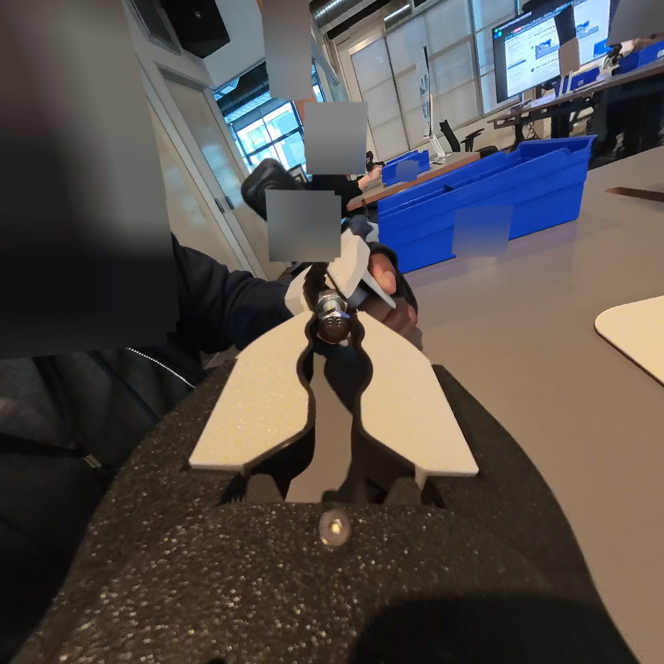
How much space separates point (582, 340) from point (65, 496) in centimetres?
43.9

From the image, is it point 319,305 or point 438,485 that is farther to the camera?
point 319,305

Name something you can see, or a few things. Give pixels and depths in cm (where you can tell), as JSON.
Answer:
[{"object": "blue bin", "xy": [503, 201]}, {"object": "bolt", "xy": [332, 323], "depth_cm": 13.2}, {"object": "table", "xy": [521, 359], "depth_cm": 23.1}]

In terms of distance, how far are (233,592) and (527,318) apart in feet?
1.020

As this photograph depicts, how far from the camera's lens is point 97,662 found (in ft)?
0.118

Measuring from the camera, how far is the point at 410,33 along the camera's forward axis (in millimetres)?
4778

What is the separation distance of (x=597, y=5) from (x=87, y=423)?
6.682 meters

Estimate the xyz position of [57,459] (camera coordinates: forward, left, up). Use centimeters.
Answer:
(23.3, 23.0, -10.7)

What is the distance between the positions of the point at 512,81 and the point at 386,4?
224.3cm

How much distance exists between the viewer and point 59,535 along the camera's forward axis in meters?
0.218

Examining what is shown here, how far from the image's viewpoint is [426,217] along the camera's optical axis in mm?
417

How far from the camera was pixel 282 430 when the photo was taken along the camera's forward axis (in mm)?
71

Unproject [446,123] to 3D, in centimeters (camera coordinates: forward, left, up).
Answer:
(352.9, -144.8, 263.5)

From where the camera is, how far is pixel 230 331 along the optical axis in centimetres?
43.7

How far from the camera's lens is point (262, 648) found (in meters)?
0.038

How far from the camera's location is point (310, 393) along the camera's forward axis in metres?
0.083

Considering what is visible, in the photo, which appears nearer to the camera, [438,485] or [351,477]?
[438,485]

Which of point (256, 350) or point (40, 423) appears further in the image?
point (40, 423)
